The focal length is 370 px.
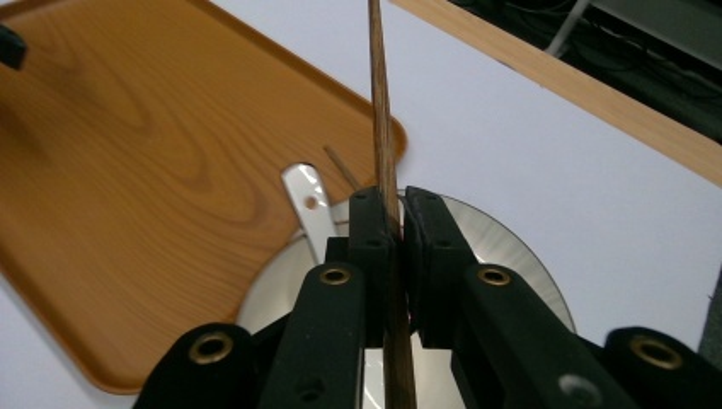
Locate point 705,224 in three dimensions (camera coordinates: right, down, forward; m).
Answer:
(0.283, 0.016, 0.301)

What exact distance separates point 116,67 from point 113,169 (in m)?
0.116

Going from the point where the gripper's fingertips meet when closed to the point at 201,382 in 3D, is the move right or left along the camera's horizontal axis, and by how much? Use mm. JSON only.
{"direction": "left", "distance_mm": 31}

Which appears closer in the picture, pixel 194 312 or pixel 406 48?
pixel 194 312

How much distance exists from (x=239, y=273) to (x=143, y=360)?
0.069 meters

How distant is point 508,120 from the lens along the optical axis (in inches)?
13.53

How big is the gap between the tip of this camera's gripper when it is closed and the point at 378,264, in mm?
35

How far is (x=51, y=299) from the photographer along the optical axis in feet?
0.716

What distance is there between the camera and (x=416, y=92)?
1.148 ft

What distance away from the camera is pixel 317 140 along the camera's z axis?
0.305 meters

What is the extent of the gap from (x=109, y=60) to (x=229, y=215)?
0.202 meters

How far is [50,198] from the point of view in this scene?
0.828ft

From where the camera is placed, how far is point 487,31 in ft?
1.463

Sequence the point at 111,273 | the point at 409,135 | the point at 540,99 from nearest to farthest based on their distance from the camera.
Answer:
the point at 111,273 < the point at 409,135 < the point at 540,99

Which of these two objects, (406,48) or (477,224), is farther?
(406,48)

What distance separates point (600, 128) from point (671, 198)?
8.6 cm

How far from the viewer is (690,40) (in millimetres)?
1317

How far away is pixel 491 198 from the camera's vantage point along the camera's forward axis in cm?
29.3

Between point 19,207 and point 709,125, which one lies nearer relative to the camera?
point 19,207

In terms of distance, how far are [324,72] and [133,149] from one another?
6.94 inches

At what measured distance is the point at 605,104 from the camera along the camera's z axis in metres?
0.399

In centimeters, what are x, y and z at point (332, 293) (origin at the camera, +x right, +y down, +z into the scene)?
(-0.5, 1.6, 6.6)

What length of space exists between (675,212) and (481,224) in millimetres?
190

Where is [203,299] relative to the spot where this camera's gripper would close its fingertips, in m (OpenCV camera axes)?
(-0.106, 0.052, 0.115)

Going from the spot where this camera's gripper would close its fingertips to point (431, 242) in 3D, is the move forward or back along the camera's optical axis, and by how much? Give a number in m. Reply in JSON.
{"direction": "back", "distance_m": 0.033}

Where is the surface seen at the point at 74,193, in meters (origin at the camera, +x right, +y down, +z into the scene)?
(-0.200, -0.007, 0.256)

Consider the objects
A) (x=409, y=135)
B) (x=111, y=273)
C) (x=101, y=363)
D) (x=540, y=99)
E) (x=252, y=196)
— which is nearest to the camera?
(x=101, y=363)
